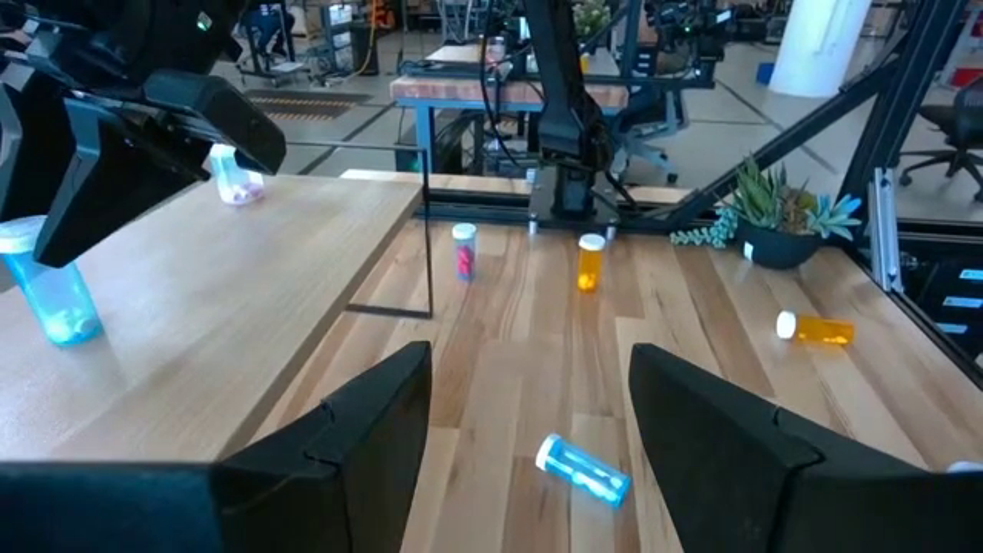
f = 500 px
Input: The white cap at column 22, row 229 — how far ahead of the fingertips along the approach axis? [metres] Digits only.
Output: 0.123
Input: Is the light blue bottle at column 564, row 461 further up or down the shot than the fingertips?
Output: down
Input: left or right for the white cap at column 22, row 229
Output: left
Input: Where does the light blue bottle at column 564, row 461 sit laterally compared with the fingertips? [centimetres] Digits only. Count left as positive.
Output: -3.8
